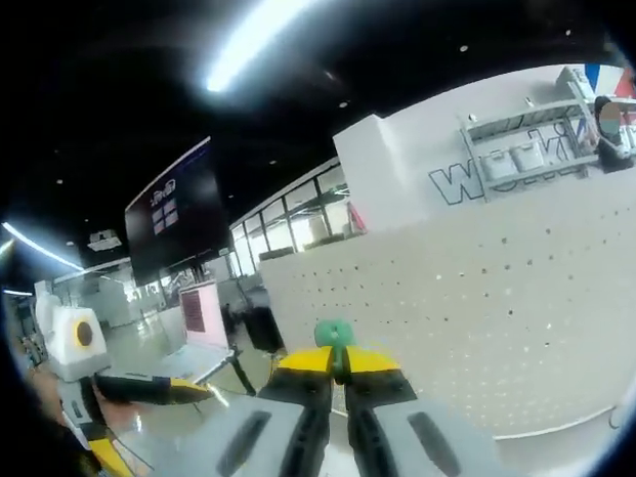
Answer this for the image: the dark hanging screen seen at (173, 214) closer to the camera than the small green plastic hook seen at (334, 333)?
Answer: No.
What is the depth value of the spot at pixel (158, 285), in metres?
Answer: About 4.61 meters.
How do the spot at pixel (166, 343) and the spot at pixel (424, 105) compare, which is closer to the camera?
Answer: The spot at pixel (424, 105).
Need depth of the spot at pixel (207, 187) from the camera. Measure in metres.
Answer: About 0.54 meters.
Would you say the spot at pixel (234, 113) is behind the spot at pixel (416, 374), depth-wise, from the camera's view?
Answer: Yes.
